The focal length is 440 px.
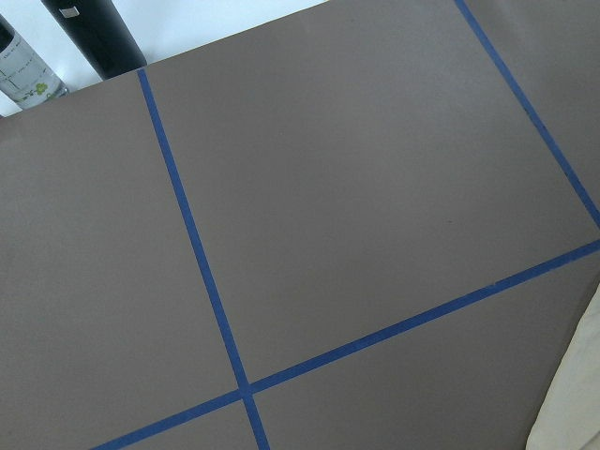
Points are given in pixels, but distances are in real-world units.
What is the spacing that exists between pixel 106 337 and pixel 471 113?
1.520ft

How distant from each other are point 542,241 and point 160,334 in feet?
1.322

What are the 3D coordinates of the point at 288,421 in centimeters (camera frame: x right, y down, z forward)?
(-1.1, 18.3, 41.2)

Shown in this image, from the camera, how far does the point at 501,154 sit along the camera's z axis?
481 millimetres

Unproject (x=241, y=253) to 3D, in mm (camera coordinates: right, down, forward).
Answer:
(-63, 28, 462)

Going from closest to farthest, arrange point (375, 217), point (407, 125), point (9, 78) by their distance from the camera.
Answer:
point (375, 217), point (407, 125), point (9, 78)

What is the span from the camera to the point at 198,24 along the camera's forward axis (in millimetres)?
602

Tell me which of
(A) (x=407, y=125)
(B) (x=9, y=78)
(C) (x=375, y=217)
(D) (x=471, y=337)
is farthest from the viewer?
(B) (x=9, y=78)

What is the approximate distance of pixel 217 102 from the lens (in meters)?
0.518

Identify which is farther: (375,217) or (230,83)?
(230,83)

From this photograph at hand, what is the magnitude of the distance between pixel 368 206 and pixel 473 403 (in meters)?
0.217

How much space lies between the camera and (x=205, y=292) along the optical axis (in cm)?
45.2

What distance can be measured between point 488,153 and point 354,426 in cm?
32.0

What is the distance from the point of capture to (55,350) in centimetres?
44.1

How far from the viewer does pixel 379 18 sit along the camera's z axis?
542 millimetres

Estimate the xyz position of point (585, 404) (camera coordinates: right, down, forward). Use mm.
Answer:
(263, 163, 400)

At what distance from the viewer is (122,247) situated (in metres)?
0.470

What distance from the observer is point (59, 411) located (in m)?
0.424

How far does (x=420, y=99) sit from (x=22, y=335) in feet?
1.644

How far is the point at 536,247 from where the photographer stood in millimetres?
449

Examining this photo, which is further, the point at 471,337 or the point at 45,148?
the point at 45,148

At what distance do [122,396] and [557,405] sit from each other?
412mm
